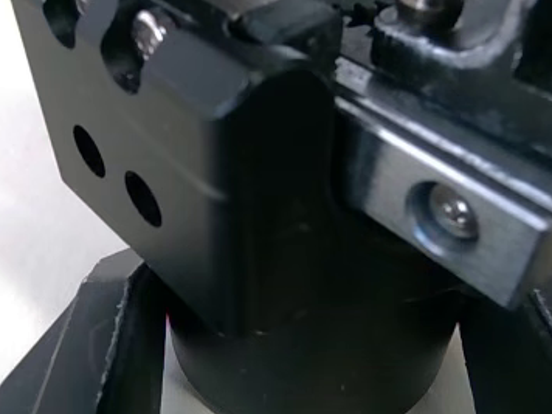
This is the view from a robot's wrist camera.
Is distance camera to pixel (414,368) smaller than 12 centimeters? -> yes
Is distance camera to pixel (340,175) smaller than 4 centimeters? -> no
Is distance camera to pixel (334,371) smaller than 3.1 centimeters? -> no
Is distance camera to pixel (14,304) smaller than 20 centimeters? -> yes
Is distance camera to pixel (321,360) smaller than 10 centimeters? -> yes
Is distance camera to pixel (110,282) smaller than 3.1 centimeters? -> no
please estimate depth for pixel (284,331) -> It's roughly 7.1 centimeters from the lens.
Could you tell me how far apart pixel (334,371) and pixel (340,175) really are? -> That's roughly 3.1 centimeters.
